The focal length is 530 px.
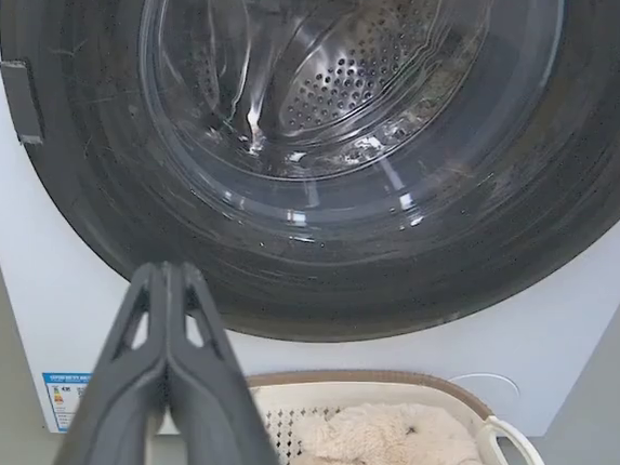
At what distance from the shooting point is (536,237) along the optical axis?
484mm

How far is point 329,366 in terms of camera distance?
594 millimetres

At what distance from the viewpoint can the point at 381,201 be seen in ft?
1.69

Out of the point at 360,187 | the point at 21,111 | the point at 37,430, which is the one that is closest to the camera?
the point at 21,111

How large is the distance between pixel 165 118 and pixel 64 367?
1.026ft

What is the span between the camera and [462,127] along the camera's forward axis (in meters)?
0.50

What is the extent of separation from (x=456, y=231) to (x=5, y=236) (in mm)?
401

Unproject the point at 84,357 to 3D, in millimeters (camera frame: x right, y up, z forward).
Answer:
(-243, -138, 544)

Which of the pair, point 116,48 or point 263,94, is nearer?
point 116,48

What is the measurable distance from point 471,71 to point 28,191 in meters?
0.39

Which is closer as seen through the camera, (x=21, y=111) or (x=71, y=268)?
(x=21, y=111)

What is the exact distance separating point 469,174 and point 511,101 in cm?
6.5

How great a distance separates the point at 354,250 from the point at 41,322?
324mm

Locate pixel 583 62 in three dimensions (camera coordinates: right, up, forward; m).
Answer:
(0.186, 0.119, 0.421)

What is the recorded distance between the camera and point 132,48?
0.39 metres

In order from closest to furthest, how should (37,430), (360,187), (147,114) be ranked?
(147,114)
(360,187)
(37,430)

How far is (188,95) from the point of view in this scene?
44.2 centimetres

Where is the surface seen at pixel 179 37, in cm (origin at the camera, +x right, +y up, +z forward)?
(-10.2, 15.5, 41.1)

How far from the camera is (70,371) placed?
0.55 metres

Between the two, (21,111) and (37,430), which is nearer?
(21,111)

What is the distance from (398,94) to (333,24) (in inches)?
3.31

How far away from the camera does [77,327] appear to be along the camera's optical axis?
51.9 centimetres

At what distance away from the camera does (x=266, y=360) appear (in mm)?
578
